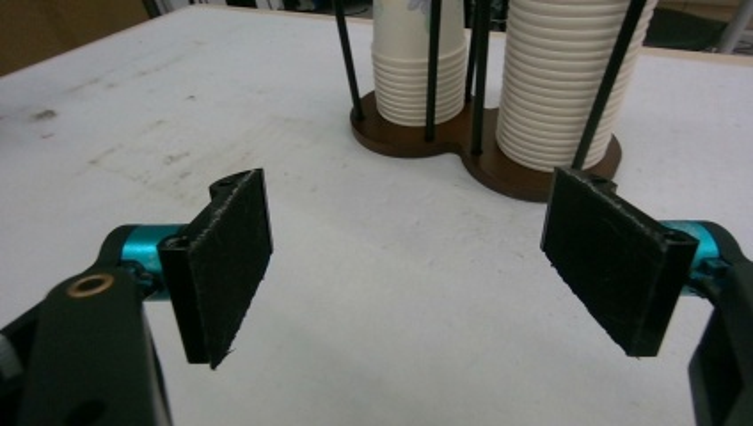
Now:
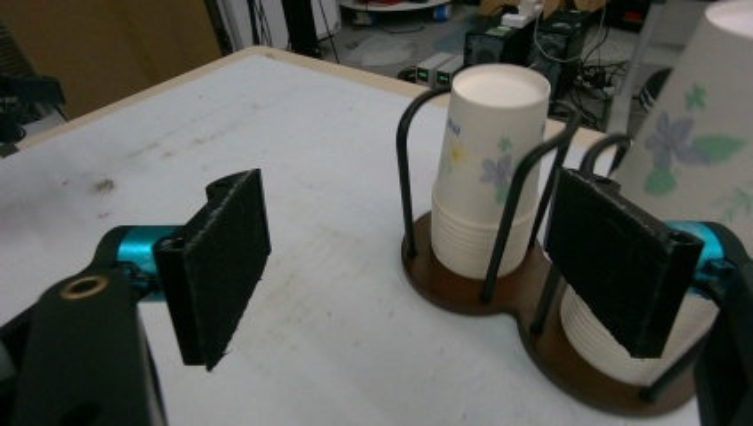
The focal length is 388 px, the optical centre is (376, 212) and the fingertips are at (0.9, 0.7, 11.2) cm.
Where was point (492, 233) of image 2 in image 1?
[424, 68]
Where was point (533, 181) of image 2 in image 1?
[454, 7]
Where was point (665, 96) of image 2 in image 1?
out of view
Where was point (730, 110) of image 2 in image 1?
out of view
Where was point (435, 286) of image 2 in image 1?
[384, 136]
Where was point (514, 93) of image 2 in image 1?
out of view
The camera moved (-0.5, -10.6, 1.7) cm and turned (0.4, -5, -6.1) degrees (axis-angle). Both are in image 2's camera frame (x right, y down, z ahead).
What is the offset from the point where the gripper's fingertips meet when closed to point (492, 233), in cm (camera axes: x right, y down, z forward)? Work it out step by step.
In image 1: (424, 68)
Lens distortion: small
Without the rotation = (424, 68) rotated by (-0.4, 5, 6.1) degrees = (474, 77)
Disparity in y = 77 - 233 = -156 px
Pixels from centre = 77 - 212 = -135 px
Depth = (focal length · move down - pixels from centre · move ahead) / disparity = (388 · (-10.6) - (-135) · 1.7) / (-156) = (-4112.8 - (-229.5)) / (-156) = -3883.3 / (-156) = 24.9 cm
Right of the camera = (x - centre x) · depth / focal length = (492 - 376) · 24.9 / 388 = 7.4 cm
Down from the camera = (y - centre y) · depth / focal length = (233 - 212) · 24.9 / 388 = 1.3 cm
From the fingertips = (right, down, depth) - fingertips = (7.4, 1.3, 24.9) - (0.9, 0.7, 11.2) = (6.5, 0.6, 13.7) cm
Between the fingers? no
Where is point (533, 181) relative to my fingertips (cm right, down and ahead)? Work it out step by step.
In image 1: (454, 7)
Lens distortion: small
Without the rotation = (454, 7) rotated by (-0.4, 5, 6.1) degrees = (511, 17)
Disparity in y = 17 - 181 = -164 px
Pixels from centre = 17 - 212 = -195 px
Depth = (focal length · move down - pixels from centre · move ahead) / disparity = (388 · (-10.6) - (-195) · 1.7) / (-164) = (-4112.8 - (-331.5)) / (-164) = -3781.3 / (-164) = 23.1 cm
Right of the camera = (x - centre x) · depth / focal length = (533 - 376) · 23.1 / 388 = 9.3 cm
Down from the camera = (y - centre y) · depth / focal length = (181 - 212) · 23.1 / 388 = -1.8 cm
From the fingertips = (right, down, depth) - fingertips = (9.3, -1.8, 23.1) - (0.9, 0.7, 11.2) = (8.4, -2.5, 11.9) cm
Between the fingers? no
